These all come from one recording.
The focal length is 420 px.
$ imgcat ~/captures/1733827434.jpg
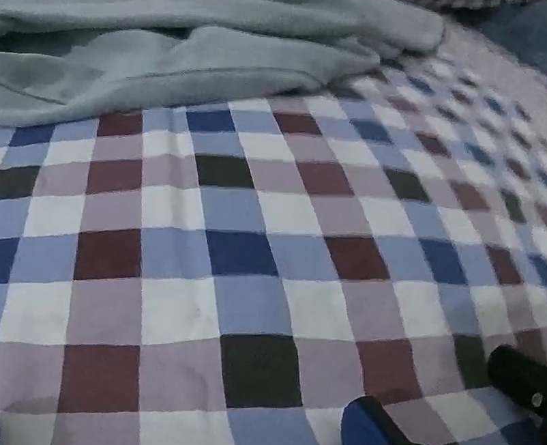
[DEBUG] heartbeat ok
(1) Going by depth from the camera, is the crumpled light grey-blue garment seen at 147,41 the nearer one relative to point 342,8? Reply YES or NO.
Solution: YES
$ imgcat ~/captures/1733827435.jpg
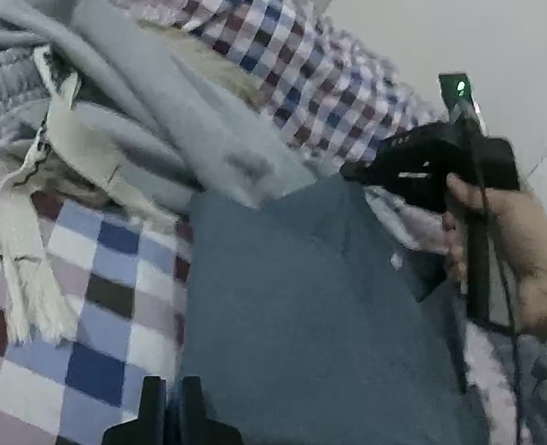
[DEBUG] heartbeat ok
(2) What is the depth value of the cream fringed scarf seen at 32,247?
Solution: 17.4 centimeters
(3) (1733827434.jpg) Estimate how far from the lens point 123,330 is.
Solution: 12.3 centimeters
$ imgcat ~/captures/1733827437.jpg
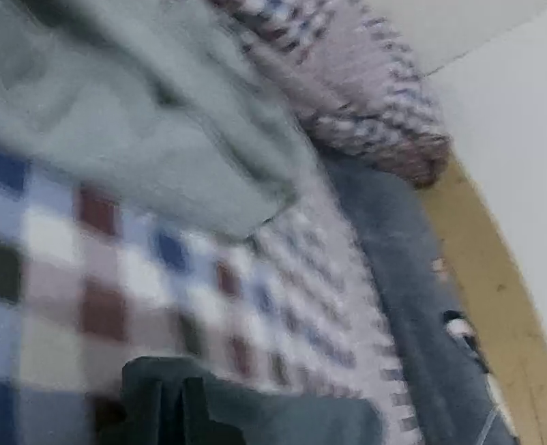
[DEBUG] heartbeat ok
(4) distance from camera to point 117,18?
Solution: 21.4 centimeters
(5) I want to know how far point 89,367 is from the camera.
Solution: 12.8 centimeters
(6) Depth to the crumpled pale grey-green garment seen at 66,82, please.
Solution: 17.8 centimeters
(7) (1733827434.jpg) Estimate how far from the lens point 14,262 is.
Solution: 13.5 centimeters
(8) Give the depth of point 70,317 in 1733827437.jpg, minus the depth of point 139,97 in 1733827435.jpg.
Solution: -13.6 centimeters
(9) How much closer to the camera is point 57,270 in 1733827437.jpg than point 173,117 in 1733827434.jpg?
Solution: 8.6 centimeters
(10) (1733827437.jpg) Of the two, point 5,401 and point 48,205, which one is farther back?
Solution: point 48,205
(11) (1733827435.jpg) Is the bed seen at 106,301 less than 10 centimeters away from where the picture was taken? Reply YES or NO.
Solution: NO
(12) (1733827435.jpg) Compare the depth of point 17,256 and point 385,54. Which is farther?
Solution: point 385,54
